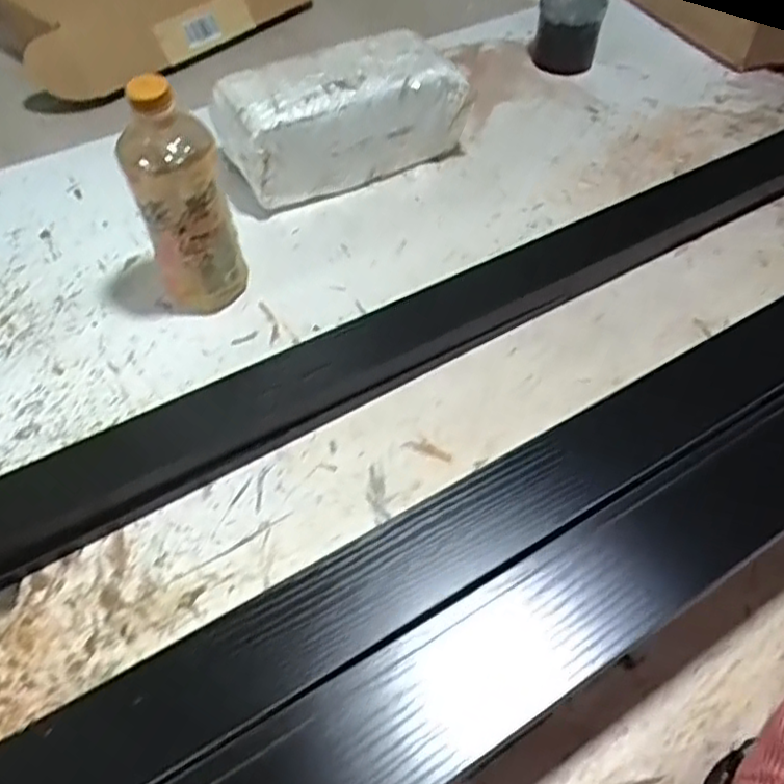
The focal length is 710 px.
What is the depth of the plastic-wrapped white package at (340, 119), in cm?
73.1
